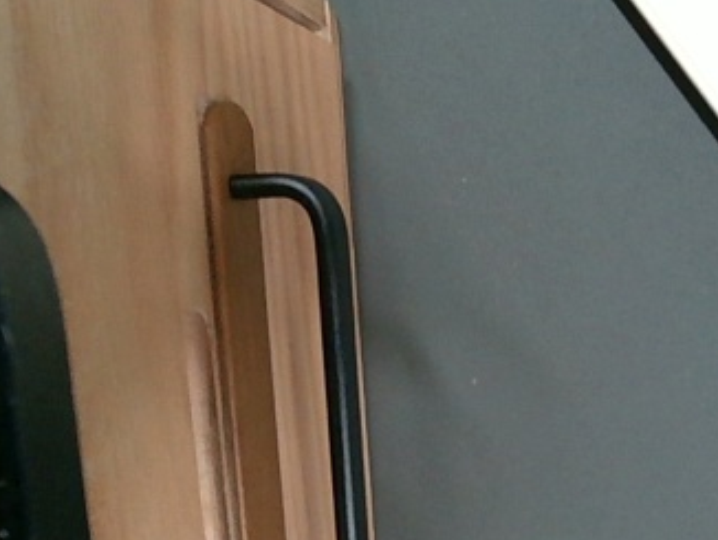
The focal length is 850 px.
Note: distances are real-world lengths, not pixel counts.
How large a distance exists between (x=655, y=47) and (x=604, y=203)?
6.5cm

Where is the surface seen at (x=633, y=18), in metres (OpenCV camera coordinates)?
(0.110, -0.100, 0.341)

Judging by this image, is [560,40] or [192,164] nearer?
[192,164]

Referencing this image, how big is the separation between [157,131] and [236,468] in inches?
3.78

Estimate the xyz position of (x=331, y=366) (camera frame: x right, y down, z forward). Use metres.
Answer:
(-0.008, 0.028, 0.243)

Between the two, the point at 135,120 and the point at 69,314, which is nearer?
the point at 69,314

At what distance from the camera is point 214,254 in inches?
9.64

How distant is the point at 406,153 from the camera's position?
0.37 meters

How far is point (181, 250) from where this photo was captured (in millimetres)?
228

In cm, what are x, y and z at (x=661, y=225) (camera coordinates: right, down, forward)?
(12.5, -1.8, 34.6)

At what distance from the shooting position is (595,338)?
0.36m

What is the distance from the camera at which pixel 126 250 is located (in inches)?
8.04

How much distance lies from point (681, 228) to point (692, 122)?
0.04 metres

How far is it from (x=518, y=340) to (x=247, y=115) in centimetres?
15.9

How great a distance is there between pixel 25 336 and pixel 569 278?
277 millimetres

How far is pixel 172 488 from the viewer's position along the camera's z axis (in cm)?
21.6

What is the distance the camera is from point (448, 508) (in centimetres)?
38.1

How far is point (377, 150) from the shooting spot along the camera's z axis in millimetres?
377

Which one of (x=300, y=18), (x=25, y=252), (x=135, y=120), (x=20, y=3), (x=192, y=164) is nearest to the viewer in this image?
(x=25, y=252)

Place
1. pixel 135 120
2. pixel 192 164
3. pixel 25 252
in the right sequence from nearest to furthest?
pixel 25 252 < pixel 135 120 < pixel 192 164

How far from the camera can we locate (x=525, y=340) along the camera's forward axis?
0.36 meters

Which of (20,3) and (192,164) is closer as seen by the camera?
(20,3)

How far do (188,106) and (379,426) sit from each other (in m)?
0.20
